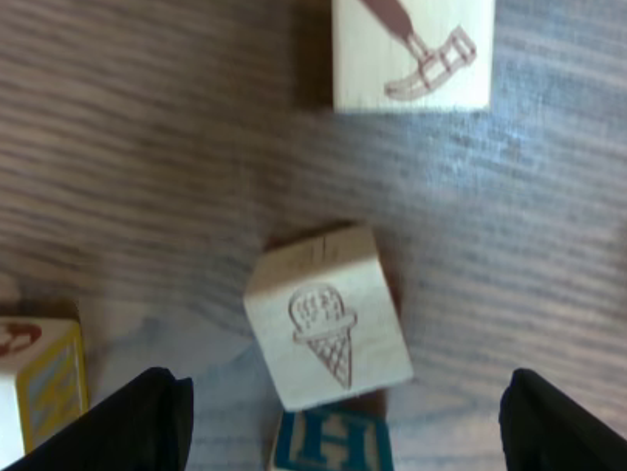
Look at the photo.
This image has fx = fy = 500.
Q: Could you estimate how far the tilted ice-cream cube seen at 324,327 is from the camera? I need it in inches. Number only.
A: 4.2
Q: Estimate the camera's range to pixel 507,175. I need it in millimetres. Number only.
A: 126
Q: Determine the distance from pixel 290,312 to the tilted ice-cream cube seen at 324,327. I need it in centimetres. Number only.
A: 0.8
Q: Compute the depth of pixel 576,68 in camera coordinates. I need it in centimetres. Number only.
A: 11.9
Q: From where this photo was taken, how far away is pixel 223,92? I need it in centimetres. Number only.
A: 12.5
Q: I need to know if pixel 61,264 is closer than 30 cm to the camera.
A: yes
